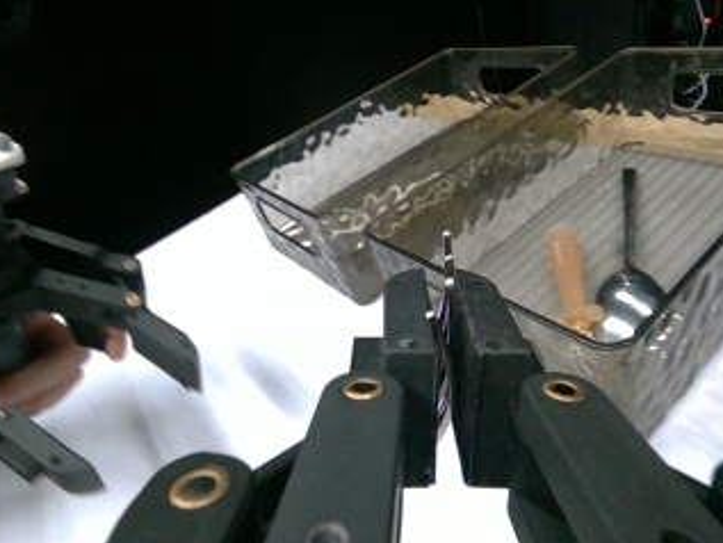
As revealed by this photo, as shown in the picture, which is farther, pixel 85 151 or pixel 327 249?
pixel 85 151

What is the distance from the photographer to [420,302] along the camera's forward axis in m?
0.091

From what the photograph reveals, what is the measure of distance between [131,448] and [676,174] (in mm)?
409

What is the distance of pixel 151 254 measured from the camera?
52.2cm

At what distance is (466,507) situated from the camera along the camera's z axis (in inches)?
8.35

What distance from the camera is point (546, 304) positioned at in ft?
0.940

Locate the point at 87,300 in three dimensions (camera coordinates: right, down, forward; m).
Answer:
(-0.122, 0.013, 0.227)

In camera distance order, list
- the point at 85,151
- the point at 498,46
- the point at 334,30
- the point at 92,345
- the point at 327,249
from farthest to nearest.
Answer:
the point at 498,46
the point at 334,30
the point at 85,151
the point at 327,249
the point at 92,345

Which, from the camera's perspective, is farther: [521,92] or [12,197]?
[521,92]

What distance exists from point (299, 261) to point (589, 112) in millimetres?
248

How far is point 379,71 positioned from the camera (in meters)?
1.273

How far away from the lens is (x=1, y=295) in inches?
8.75

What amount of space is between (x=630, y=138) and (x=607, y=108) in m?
0.036

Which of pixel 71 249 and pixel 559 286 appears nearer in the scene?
pixel 71 249

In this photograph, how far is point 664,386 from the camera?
0.198 m

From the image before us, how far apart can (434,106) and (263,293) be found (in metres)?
0.268

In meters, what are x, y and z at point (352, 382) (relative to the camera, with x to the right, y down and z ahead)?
(-0.001, 0.015, 0.068)

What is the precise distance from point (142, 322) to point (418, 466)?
179mm

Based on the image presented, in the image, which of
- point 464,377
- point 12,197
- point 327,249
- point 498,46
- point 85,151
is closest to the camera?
point 464,377

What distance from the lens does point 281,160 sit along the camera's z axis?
436 millimetres

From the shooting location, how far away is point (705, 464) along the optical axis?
19.2 cm

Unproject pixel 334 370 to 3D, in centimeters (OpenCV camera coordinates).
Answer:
(-1.6, 6.0, 30.4)

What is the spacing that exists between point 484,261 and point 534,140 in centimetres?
8.9
